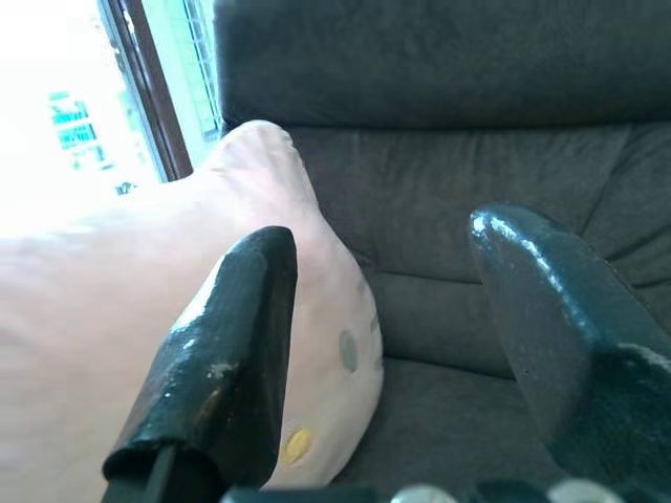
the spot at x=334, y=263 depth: 43.9 cm.
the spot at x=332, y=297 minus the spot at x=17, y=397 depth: 18.4 cm.
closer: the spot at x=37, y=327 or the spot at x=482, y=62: The spot at x=37, y=327.
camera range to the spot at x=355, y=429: 41.7 cm.
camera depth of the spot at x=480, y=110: 49.5 cm.
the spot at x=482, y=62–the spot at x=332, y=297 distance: 30.5 cm.
